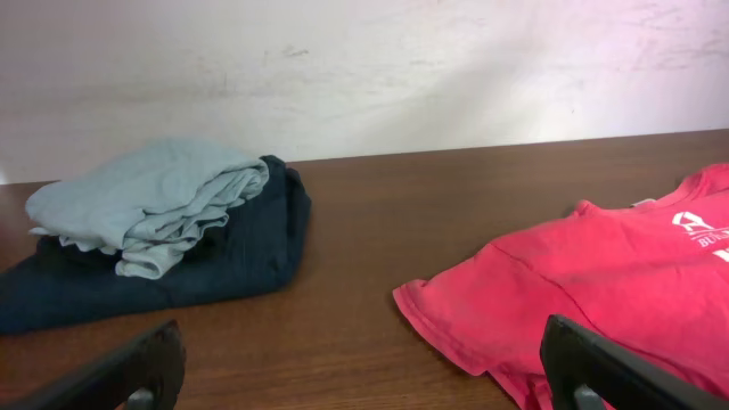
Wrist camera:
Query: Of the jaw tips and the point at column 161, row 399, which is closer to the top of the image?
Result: the jaw tips
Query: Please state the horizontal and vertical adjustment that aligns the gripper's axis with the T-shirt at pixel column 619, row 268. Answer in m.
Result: right: 0.228 m and down: 0.123 m
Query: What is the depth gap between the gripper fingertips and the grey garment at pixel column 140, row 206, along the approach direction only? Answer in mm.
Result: approximately 219 mm
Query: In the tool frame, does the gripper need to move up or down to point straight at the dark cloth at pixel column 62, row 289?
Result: down
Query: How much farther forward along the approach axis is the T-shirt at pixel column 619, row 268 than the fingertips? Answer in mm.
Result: approximately 201 mm
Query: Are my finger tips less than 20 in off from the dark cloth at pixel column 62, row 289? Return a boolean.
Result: true
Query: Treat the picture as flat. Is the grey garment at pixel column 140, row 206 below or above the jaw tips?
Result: above
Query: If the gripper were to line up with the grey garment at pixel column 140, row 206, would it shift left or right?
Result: left
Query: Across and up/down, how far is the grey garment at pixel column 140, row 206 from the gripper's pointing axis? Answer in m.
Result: left: 0.198 m and down: 0.071 m
